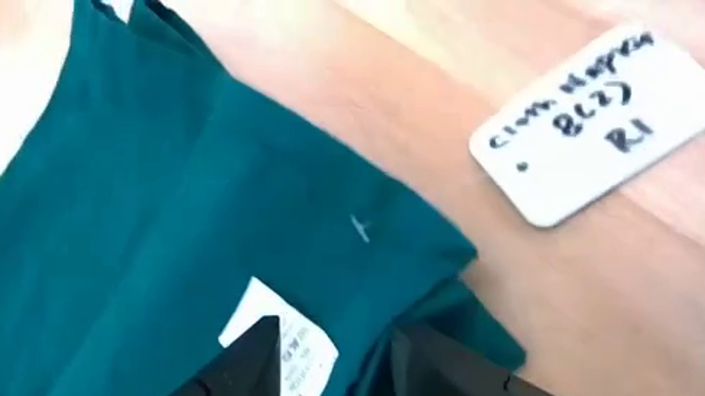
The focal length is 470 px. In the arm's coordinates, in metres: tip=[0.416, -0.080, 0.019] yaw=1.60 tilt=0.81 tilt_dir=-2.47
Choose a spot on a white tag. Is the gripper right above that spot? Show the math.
White tag: at (627, 100)
Spot straight below the gripper: (385, 345)
Error right in the image ≈ 0.065 m
Error up in the image ≈ 0.057 m
Image right, in the arm's axes = (cos(yaw), sin(yaw)) = (cos(1.60), sin(1.60)) = (-0.029, 1.000)
Image up, in the arm's axes = (-sin(yaw), cos(yaw)) = (-1.000, -0.029)
Move = error right · image right + error up · image up = 0.065 · (-0.029, 1.000) + 0.057 · (-1.000, -0.029) = (-0.059, 0.063) m
Goal = tip + move = (0.416, -0.080) + (-0.059, 0.063) = (0.357, -0.017) m
Length of the move = √((-0.059)² + 0.063²) = 0.086 m
Lined up (within 0.02 m)? 0.086 ≥ 0.02, so no
